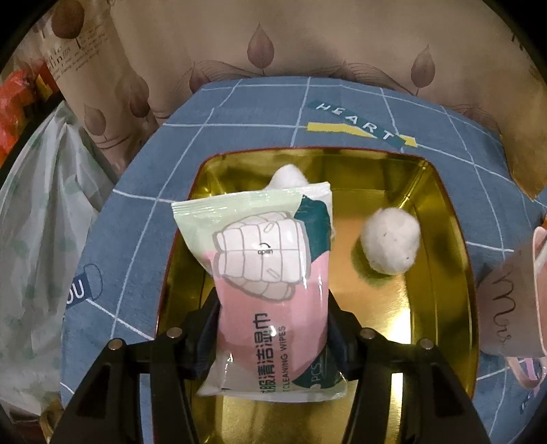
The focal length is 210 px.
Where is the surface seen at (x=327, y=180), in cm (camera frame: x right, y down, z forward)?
(4.4, -4.2, 15.4)

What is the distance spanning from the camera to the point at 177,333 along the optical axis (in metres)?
0.07

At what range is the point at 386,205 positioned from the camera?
155mm

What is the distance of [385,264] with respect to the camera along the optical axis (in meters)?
0.12

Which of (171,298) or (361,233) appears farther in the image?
(361,233)

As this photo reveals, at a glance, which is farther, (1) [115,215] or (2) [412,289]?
(1) [115,215]

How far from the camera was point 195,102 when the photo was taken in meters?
0.28

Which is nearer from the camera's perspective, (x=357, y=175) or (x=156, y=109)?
(x=357, y=175)

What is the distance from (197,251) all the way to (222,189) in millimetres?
66

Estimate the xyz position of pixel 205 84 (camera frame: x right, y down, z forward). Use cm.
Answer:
(-12.9, -30.3, 32.5)

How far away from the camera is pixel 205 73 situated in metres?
0.31

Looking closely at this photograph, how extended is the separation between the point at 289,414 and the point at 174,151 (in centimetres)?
28.5

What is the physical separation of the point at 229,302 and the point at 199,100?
13.13 inches

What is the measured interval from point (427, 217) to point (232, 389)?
0.17 metres

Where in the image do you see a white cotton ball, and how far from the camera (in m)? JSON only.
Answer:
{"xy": [391, 240], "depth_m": 0.112}

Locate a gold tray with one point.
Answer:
(454,273)

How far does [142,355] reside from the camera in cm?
6.4

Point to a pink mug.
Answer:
(513,301)

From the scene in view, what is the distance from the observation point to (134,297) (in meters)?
0.15

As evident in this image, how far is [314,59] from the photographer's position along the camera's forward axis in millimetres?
249
